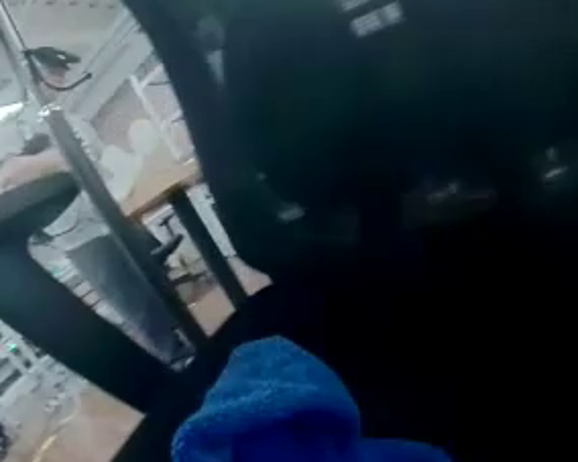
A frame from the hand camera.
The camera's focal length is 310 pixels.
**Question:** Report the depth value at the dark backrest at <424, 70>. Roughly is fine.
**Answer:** The dark backrest at <424, 70> lies at roughly 22 cm from the camera.

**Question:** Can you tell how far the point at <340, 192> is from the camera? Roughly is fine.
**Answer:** Along the camera's viewing axis, the point at <340, 192> is 28 cm out.

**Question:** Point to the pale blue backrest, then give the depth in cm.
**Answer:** I don't see the pale blue backrest anywhere in the frame.

